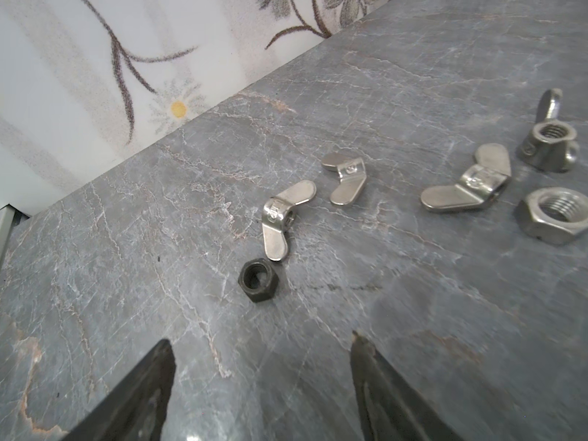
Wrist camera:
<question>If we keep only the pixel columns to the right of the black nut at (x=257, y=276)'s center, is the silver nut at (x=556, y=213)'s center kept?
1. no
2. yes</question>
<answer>2</answer>
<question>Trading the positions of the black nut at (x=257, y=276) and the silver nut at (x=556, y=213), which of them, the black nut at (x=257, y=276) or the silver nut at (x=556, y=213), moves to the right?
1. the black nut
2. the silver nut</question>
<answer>1</answer>
